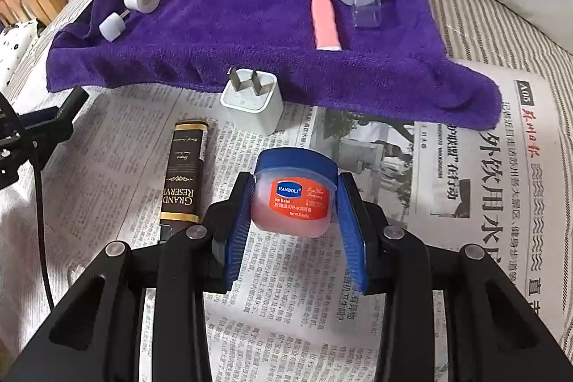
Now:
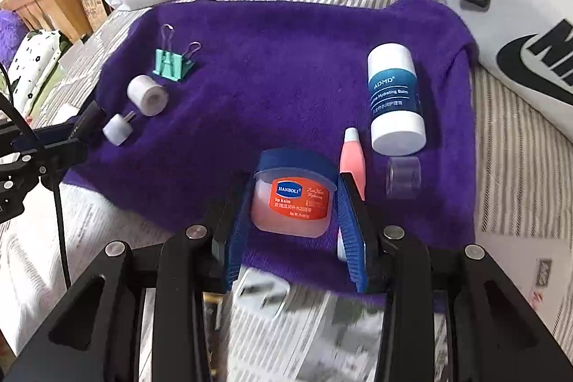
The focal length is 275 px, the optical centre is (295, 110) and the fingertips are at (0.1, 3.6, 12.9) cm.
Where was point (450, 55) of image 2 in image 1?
out of view
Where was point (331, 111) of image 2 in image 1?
out of view
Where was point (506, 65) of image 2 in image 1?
out of view
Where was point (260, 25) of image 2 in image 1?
out of view
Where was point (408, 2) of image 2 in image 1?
out of view
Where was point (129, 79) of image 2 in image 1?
out of view
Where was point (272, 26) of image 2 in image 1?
out of view
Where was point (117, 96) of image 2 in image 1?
[112, 8]
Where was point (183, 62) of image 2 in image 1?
out of view
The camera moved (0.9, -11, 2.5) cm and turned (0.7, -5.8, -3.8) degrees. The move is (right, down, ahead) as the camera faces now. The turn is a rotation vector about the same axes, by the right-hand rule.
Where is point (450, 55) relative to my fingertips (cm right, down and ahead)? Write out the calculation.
Same point in image 1: out of view, so can't triangulate
Depth: about 18.6 cm
Right of the camera: about 12.0 cm
Down from the camera: about -4.3 cm
From the fingertips = (right, down, depth) - fingertips = (12.0, -4.3, 18.6) - (0.1, 3.6, 12.9) = (11.9, -7.9, 5.7) cm
Would closing now pinch that exact spot? no
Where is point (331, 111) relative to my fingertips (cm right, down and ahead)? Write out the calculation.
Same point in image 1: out of view, so can't triangulate
Depth: about 20.8 cm
Right of the camera = (x - centre x) * depth / focal length = (331 - 295) * 20.8 / 275 = 2.7 cm
Down from the camera = (y - centre y) * depth / focal length = (111 - 110) * 20.8 / 275 = 0.1 cm
From the fingertips = (right, down, depth) - fingertips = (2.7, 0.1, 20.8) - (0.1, 3.6, 12.9) = (2.6, -3.5, 7.9) cm
Would closing now pinch that exact spot? no
